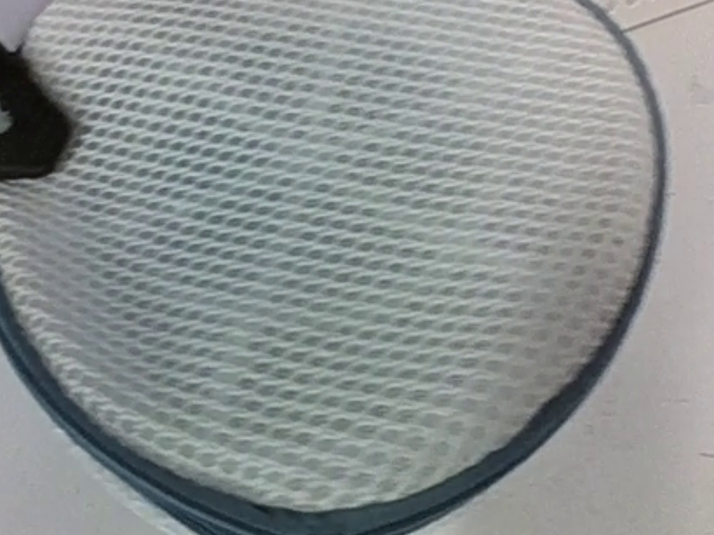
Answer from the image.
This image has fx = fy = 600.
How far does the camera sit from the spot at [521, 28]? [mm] About 133 millimeters from the camera.
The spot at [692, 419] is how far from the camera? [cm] I'd say 19.4 centimeters.
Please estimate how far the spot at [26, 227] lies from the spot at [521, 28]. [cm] I get 12.5 centimeters.
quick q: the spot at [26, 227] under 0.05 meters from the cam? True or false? False.
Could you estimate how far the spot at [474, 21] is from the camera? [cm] Looks like 13.5 centimeters.
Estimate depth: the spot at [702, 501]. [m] The spot at [702, 501] sits about 0.179 meters away.
